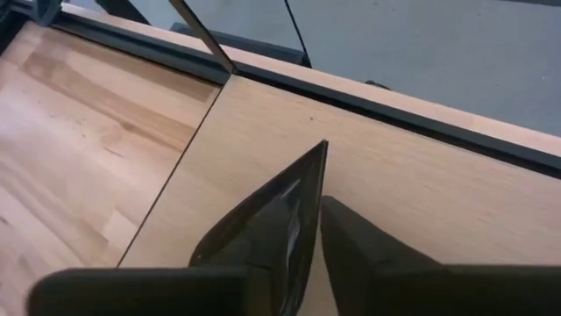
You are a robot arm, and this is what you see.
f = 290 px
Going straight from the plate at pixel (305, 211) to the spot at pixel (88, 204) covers 22 cm.
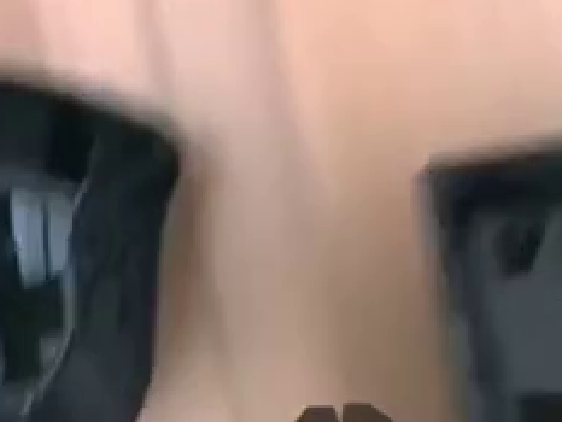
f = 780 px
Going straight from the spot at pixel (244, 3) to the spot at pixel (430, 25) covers 6 cm.
